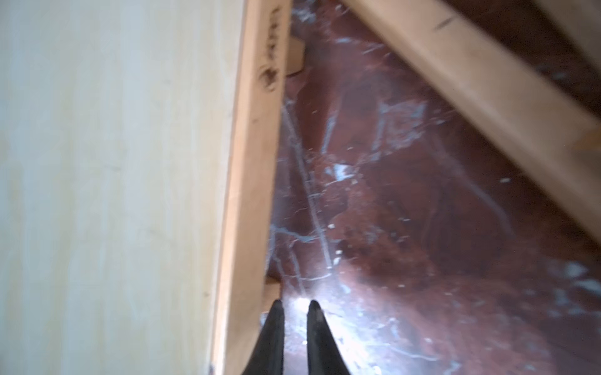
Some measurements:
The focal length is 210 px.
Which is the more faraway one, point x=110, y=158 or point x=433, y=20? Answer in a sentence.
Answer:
My answer is point x=433, y=20.
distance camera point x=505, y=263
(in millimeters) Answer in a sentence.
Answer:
I'd say 100 mm.
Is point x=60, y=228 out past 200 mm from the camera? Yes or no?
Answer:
no
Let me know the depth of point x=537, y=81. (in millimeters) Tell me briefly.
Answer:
Approximately 77 mm.
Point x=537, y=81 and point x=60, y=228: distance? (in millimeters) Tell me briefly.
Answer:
Looks like 170 mm.
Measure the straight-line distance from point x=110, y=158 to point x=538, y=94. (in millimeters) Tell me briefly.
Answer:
Looks like 153 mm.
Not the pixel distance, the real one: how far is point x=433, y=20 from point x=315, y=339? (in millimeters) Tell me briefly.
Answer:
Roughly 131 mm.
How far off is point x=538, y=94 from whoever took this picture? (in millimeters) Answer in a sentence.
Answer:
Its depth is about 76 mm.
